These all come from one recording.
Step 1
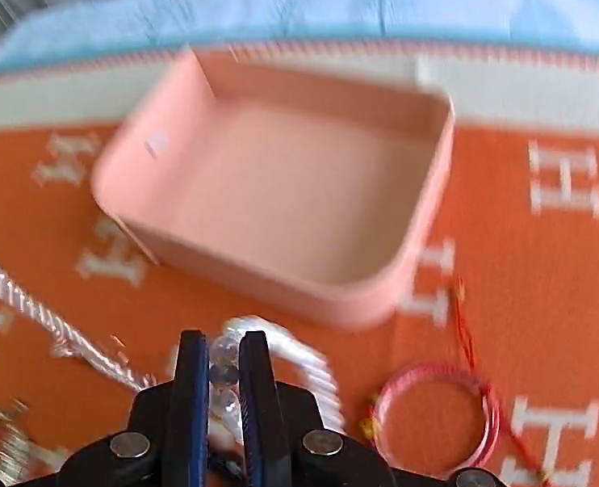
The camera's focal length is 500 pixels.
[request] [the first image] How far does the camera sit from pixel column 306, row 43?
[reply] Around 360 mm
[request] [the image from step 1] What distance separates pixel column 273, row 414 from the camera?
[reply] Around 90 mm
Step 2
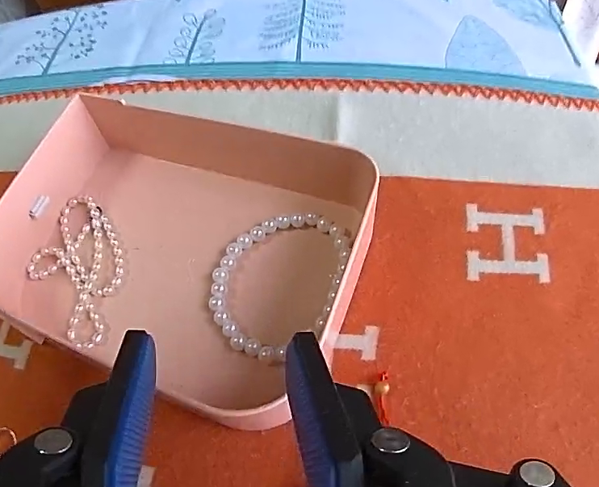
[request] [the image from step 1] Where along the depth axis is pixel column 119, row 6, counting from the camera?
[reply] Around 460 mm
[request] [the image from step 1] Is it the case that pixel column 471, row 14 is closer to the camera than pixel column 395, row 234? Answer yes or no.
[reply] No
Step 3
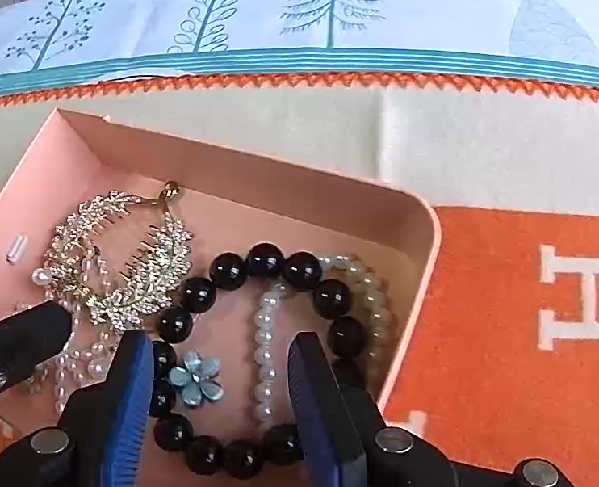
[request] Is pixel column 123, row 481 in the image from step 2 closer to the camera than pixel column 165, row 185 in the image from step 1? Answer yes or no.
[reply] Yes
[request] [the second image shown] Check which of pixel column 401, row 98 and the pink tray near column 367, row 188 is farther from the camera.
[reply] Pixel column 401, row 98
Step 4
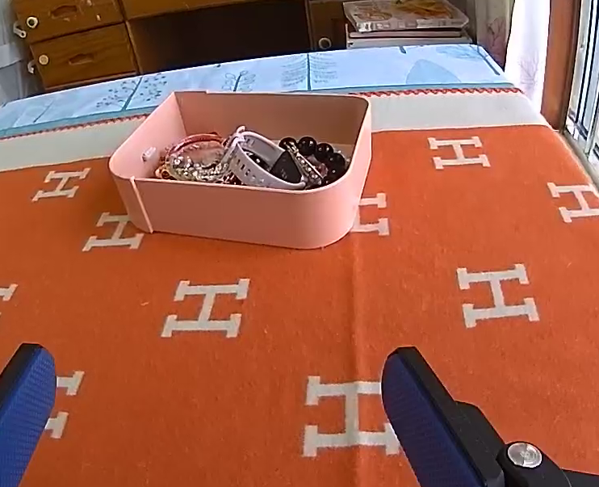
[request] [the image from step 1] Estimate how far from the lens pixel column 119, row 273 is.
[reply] Around 285 mm
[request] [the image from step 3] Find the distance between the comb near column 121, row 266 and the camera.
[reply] Around 215 mm
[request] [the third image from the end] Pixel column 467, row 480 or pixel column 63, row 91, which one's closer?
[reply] Pixel column 467, row 480
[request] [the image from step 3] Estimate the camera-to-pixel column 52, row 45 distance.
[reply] Around 308 mm
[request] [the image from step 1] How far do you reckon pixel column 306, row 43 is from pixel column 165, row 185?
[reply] Around 158 mm
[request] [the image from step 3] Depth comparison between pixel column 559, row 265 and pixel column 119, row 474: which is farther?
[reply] Pixel column 559, row 265
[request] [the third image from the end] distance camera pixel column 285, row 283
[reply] Around 238 mm
